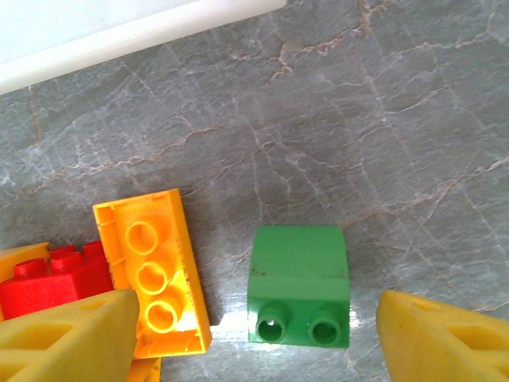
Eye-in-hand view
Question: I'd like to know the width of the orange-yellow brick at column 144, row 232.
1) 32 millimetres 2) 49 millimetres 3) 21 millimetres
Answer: 1) 32 millimetres

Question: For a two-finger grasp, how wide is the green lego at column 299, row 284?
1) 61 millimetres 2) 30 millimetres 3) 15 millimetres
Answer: 2) 30 millimetres

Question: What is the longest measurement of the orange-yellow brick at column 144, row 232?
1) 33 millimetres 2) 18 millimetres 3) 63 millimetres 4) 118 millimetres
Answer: 3) 63 millimetres

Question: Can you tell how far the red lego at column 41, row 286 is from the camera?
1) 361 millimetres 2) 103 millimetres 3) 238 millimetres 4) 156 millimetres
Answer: 2) 103 millimetres

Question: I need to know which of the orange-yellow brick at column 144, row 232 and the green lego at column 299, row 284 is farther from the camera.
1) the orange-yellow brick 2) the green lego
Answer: 1) the orange-yellow brick

